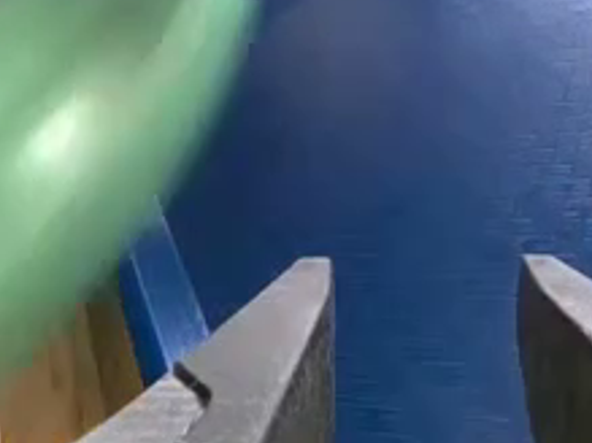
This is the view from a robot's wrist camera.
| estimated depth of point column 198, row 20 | 24.3 centimetres |
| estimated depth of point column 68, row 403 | 33.7 centimetres |
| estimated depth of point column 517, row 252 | 29.0 centimetres |
